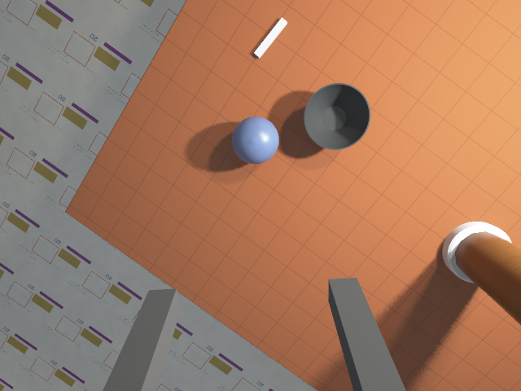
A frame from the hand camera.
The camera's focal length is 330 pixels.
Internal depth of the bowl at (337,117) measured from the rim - 0.040 m
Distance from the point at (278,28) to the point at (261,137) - 0.162 m
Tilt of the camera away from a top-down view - 12 degrees
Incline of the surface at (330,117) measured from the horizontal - 0 degrees
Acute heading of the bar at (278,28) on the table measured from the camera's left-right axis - 49 degrees
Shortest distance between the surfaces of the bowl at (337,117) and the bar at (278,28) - 0.102 m
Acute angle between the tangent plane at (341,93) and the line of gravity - 32 degrees
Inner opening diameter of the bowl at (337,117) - 0.084 m
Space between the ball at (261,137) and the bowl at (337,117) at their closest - 0.039 m
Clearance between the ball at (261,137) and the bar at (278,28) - 0.087 m
